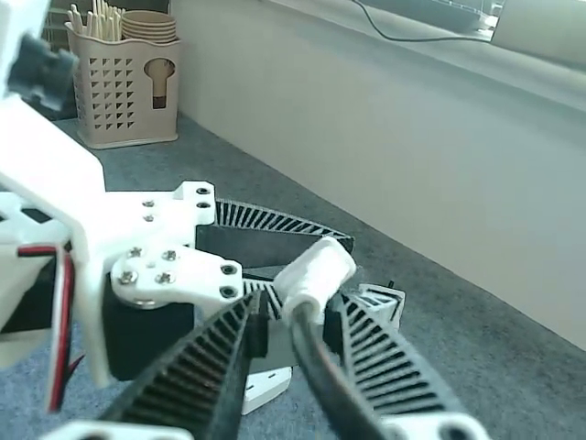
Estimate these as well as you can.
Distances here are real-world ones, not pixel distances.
I'd like to know the distance between pixel (381, 49) and pixel (486, 408). Answer: 42.5cm
Depth estimate for pixel (394, 399), please. Answer: 8.1cm
Ranking pixel (225, 41) and pixel (363, 234) by distance from the camera, which comes out farther? Answer: Pixel (225, 41)
Which is nearest the camera out of pixel (419, 174) and pixel (486, 408)? Answer: Pixel (486, 408)
For pixel (381, 49) and pixel (157, 406), which is farther from the camera? Answer: Pixel (381, 49)
What's the straight distance from pixel (394, 399) over to pixel (419, 174)? Answer: 50.5cm
